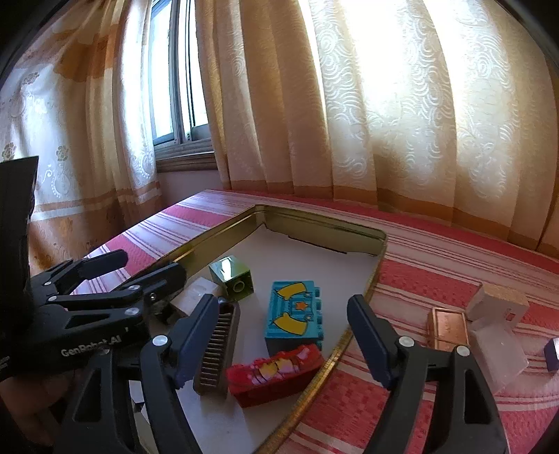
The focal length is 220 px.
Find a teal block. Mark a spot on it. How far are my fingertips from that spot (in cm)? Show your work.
Where the fingertips would meet: pixel (283, 299), depth ≈ 12.9 cm
Teal block: pixel (295, 314), depth ≈ 15.9 cm
Forward = object depth - fingertip depth = 15.9 - 12.9 = 3.0 cm
Right of the fingertips ≈ 0.9 cm
Down from the fingertips ≈ 2.0 cm
Straight-line distance = sqrt(forward^2 + right^2 + down^2) = sqrt(3.0^2 + 0.9^2 + 2.0^2) = 3.7 cm
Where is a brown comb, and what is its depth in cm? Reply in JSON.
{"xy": [217, 346], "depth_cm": 15.2}
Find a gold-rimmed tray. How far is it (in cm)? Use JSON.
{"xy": [314, 227], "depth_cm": 28.9}
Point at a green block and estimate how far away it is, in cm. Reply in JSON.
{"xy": [232, 276], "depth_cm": 20.5}
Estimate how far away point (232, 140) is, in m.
0.49
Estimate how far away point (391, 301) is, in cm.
20.2
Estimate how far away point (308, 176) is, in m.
0.44
